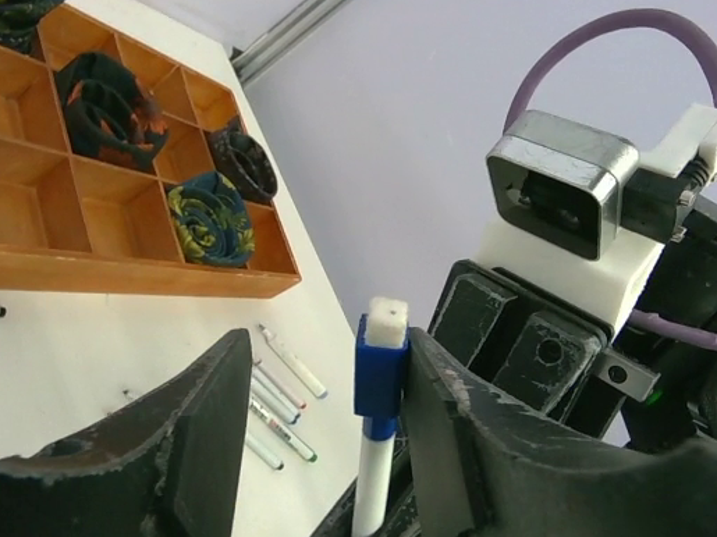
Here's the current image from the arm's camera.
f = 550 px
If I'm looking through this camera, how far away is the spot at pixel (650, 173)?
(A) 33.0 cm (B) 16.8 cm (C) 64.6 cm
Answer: B
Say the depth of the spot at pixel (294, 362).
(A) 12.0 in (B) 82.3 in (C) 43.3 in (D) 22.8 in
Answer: D
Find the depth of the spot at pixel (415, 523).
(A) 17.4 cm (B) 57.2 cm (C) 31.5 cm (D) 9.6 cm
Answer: A
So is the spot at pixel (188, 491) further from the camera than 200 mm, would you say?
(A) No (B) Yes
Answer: A
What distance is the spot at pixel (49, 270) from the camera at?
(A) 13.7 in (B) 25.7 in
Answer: A
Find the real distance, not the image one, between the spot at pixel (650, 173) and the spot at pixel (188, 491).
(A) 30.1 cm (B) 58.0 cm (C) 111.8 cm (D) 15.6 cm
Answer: D
